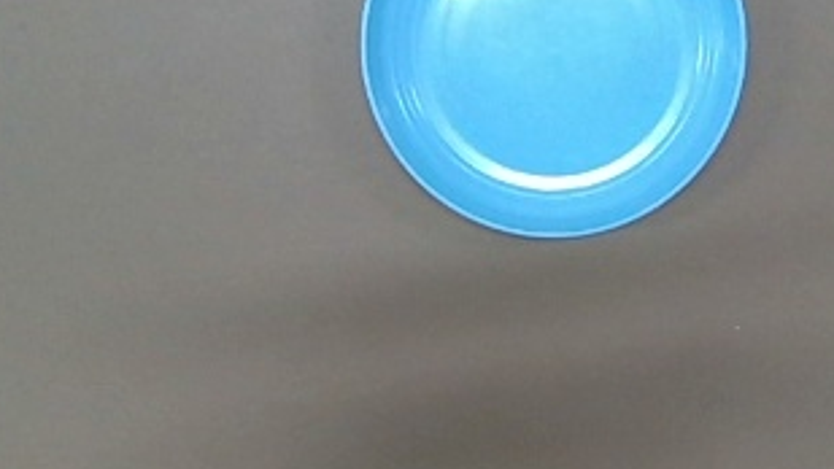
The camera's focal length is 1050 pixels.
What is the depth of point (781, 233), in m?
0.579
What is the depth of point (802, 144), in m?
0.571
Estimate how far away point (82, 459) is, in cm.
59.3
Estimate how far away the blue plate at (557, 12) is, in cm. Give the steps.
Actual size ≈ 19.7 cm
Edges: (363, 44), (746, 44)
Size in the image = 746 - 363 = 383 px
Distance from the camera = focal length × actual size / size in the image = 1050 × 19.7 / 383 = 54.0 cm
